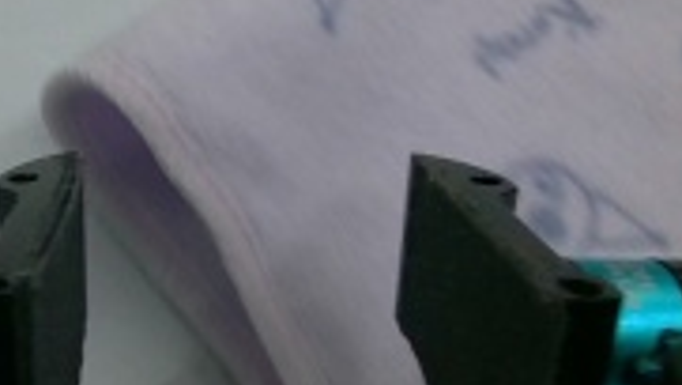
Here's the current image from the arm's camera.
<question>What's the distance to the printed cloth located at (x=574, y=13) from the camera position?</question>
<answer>16.0 cm.</answer>
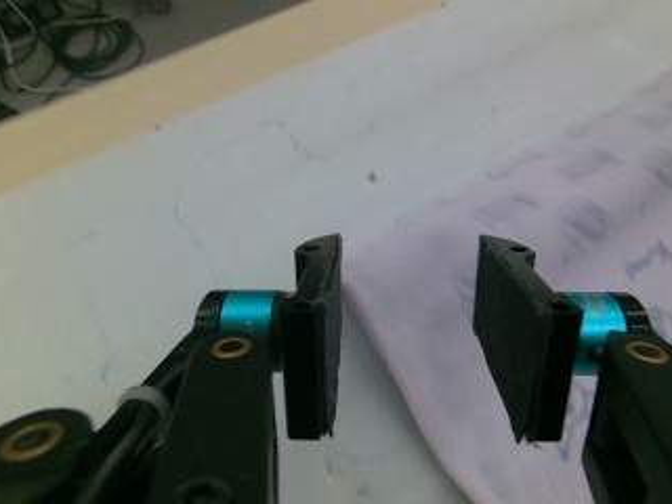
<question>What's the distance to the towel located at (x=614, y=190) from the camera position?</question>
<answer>21.4 cm.</answer>
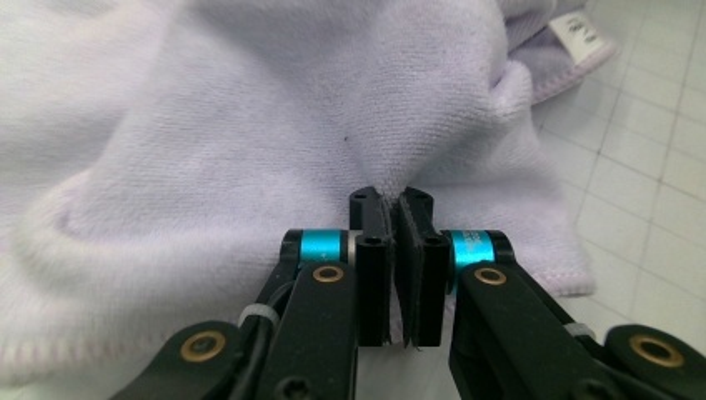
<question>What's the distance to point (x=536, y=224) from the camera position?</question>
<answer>10.7 cm.</answer>
